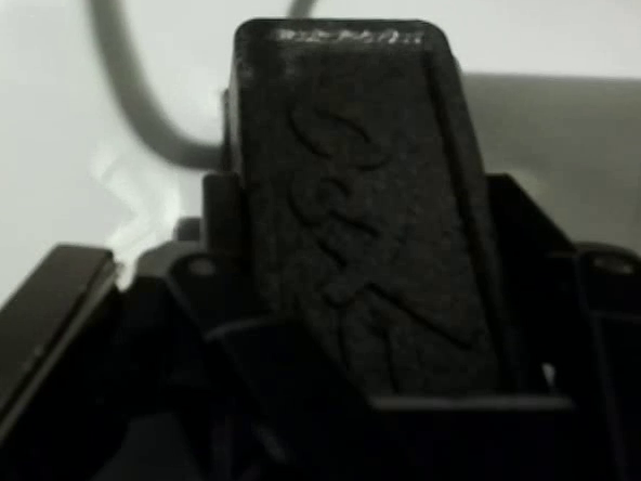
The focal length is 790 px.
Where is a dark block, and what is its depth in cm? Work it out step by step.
Position in the image: (351, 124)
Edge pixels: (245, 235), (486, 185)
Size in pixels = sqrt((486 - 245)**2 + (235 - 185)**2) = 246 px
Real size ~ 4.6 cm
Depth = focal length * real size / size in pixels = 790 * 4.6 / 246 = 14.8 cm
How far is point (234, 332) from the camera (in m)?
0.100
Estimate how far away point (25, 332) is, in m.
0.105
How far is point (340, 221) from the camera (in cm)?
14.2
